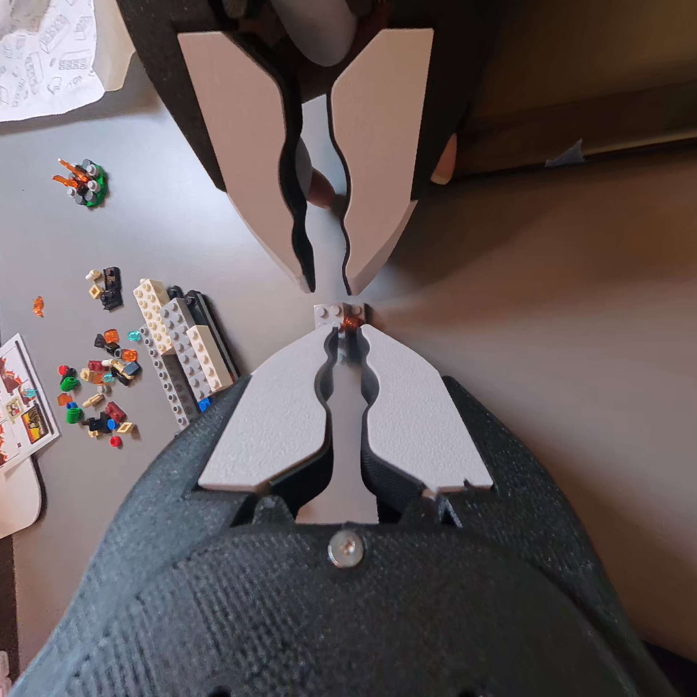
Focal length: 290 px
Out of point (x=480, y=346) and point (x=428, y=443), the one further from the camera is point (x=480, y=346).
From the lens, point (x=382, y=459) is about 2.7 inches away.
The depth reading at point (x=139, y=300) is 7.5 inches.
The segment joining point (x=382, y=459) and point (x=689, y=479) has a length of 5.7 inches.
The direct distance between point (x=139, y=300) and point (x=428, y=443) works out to 8.0 inches.
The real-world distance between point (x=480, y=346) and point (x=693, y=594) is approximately 5.1 inches.
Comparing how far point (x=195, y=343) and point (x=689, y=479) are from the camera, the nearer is point (x=689, y=479).
